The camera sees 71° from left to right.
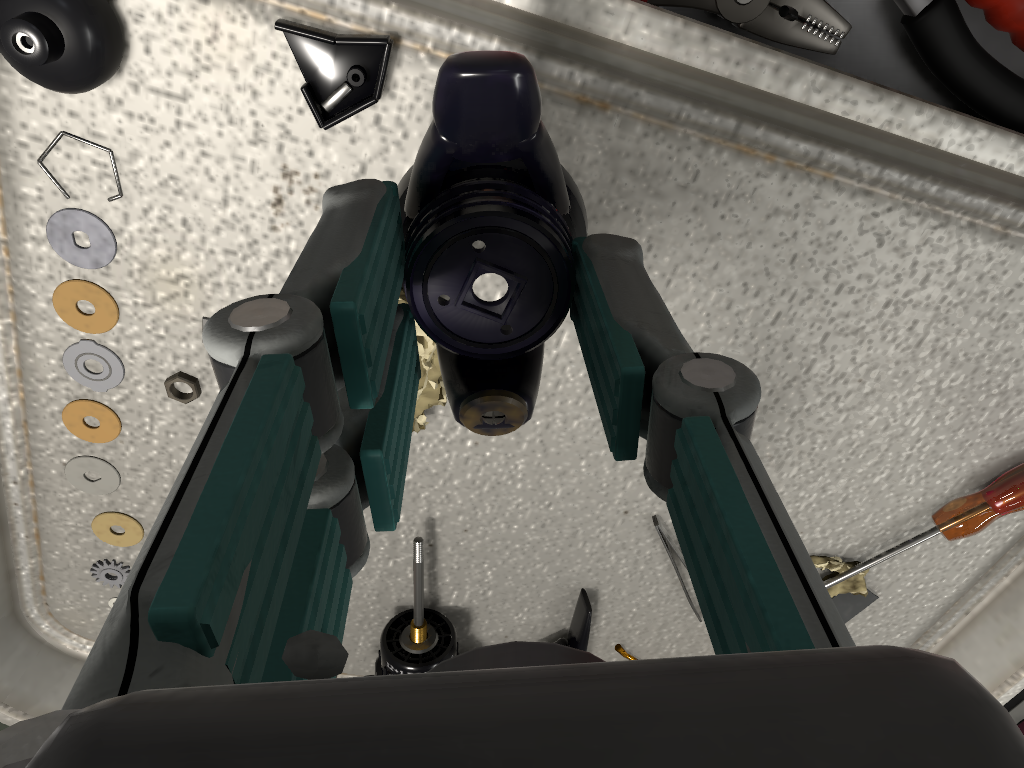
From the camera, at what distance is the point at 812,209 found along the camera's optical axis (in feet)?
0.650

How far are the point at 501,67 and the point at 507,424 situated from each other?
0.230ft

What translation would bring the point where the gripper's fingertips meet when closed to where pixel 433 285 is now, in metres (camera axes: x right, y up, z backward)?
(-0.011, 0.008, -0.003)

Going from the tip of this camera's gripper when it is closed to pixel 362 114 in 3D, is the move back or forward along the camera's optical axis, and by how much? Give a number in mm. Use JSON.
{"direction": "forward", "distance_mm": 46}

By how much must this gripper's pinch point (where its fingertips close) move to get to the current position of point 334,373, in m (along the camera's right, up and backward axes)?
(-0.023, -0.009, 0.024)

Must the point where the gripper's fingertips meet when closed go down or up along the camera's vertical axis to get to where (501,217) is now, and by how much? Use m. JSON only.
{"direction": "up", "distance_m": 0.019}

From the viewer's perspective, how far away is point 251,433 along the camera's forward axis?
0.240 feet

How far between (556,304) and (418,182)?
0.113 ft

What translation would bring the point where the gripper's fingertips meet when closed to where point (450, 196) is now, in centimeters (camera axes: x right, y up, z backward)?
(-0.8, 2.5, -0.4)

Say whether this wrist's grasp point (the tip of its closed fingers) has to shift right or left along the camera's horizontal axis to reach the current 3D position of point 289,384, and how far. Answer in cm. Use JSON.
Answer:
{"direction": "left", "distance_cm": 2.2}

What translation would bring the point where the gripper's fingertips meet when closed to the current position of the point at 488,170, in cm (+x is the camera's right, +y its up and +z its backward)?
(-0.1, 3.0, -0.5)

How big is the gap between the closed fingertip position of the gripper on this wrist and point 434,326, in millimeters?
14

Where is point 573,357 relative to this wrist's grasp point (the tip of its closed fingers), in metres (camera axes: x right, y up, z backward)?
(0.023, -0.002, -0.091)

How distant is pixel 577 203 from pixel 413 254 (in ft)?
0.123

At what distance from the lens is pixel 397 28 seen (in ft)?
0.548

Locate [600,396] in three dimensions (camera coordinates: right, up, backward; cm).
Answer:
(1.5, -0.2, -12.0)

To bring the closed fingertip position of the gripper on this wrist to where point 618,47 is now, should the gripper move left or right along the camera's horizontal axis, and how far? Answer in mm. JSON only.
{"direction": "right", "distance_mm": 25}

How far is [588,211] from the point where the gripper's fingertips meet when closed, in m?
0.077

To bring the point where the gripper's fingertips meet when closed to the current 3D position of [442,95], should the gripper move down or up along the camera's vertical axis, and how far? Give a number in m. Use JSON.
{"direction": "up", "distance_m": 0.032}

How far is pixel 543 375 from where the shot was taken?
0.227 metres
